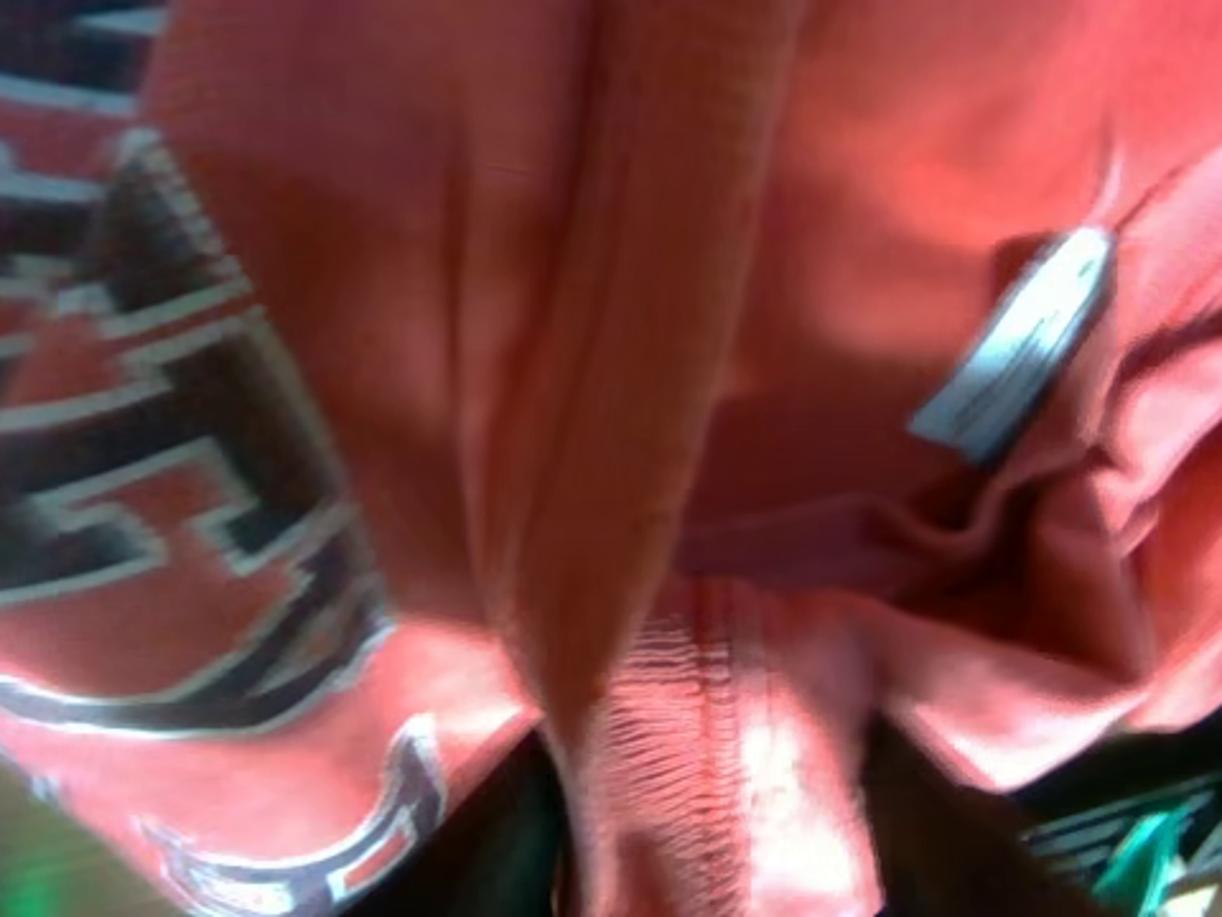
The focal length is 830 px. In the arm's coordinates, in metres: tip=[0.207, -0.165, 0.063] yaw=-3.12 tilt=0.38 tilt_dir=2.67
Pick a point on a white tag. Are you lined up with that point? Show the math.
White tag: at (973, 416)
Going straight down, the gripper lands at: (708, 753)
Error right in the picture: about 0.043 m
Error up in the picture: about 0.026 m
Picture right, in the arm's axes = (cos(yaw), sin(yaw)) = (cos(-3.12), sin(-3.12)) = (-1.000, -0.022)
Picture up, in the arm's axes = (-sin(yaw), cos(yaw)) = (0.022, -1.000)
Move = error right * picture right + error up * picture up = 0.043 * (-1.000, -0.022) + 0.026 * (0.022, -1.000) = (-0.042, -0.027) m
Target = tip + move = (0.207, -0.165) + (-0.042, -0.027) = (0.165, -0.192) m
Distance to move = sqrt((-0.042)^2 + (-0.027)^2) = 0.050 m
Lined up (within 0.02 m)? 0.050 >= 0.02, so no
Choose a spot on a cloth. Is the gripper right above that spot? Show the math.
Cloth: at (441, 309)
Going straight down, the gripper lands at: (708, 753)
Error right in the picture: about -0.019 m
Error up in the picture: about 0.049 m
Picture right, in the arm's axes = (cos(yaw), sin(yaw)) = (cos(-3.12), sin(-3.12)) = (-1.000, -0.022)
Picture up, in the arm's axes = (-sin(yaw), cos(yaw)) = (0.022, -1.000)
Move = error right * picture right + error up * picture up = -0.019 * (-1.000, -0.022) + 0.049 * (0.022, -1.000) = (0.020, -0.049) m
Target = tip + move = (0.207, -0.165) + (0.020, -0.049) = (0.227, -0.214) m
Distance to move = sqrt(0.020^2 + (-0.049)^2) = 0.053 m
Lined up (within 0.02 m)? 0.053 >= 0.02, so no
